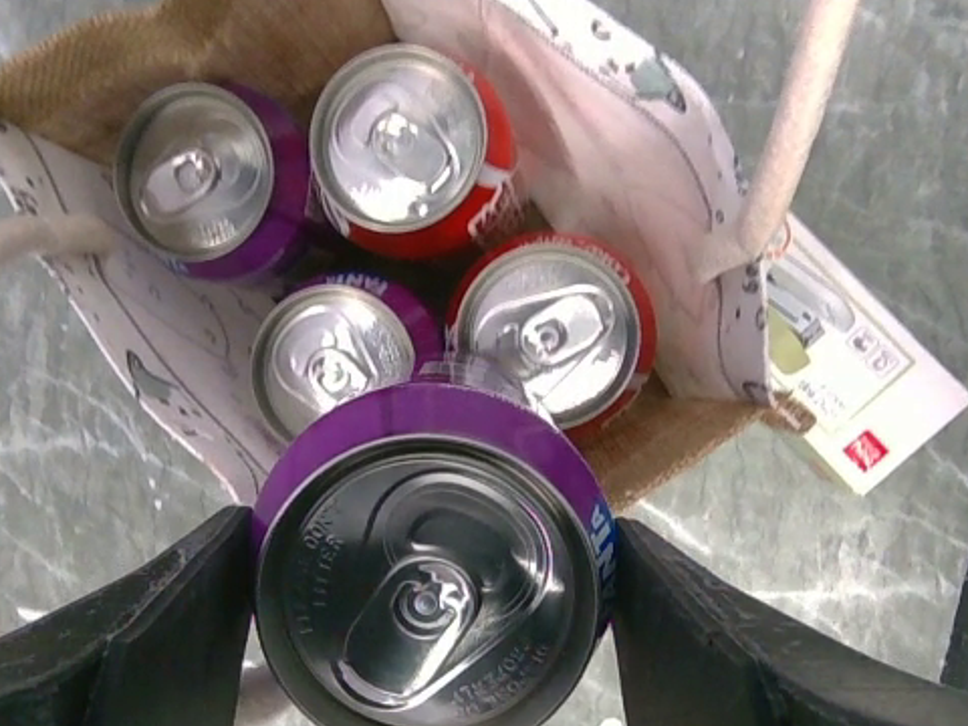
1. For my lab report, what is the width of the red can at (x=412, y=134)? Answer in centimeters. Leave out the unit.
6.2
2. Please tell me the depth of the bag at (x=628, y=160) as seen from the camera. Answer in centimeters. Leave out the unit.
23.2
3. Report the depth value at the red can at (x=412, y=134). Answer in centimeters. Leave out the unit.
23.4
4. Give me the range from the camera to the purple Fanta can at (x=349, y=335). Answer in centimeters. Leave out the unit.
24.4
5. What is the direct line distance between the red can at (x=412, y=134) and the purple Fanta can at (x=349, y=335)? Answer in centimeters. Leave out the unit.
6.3
